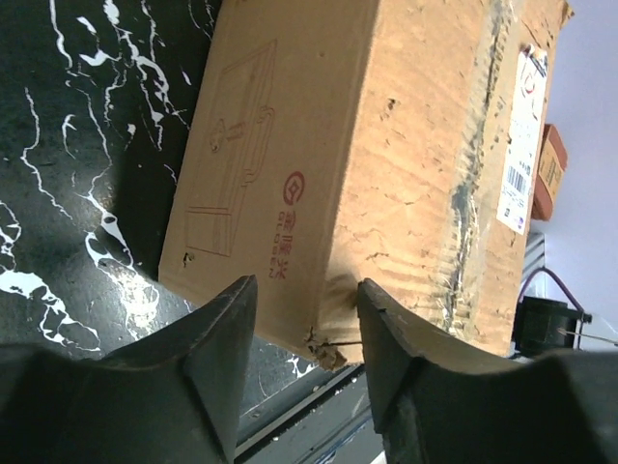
The surface at [450, 71] closer than the surface at [349, 302]? (yes/no) -> no
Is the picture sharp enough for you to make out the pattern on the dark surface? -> Yes, the white veins on the dark surface are clear enough to make out.
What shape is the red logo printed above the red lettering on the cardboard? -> The red logo is round.
Less than 9 centimetres from the camera: is that where the surface at [457, 192] is? (yes/no) -> no
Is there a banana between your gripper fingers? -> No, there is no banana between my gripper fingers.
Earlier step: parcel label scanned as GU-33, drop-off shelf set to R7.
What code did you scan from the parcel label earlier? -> The parcel label was scanned as GU-33.
How far does the box seen at [367, 164] lie from the point of view of this shot? Give it in centimetres. Spell it out. -> fifteen centimetres
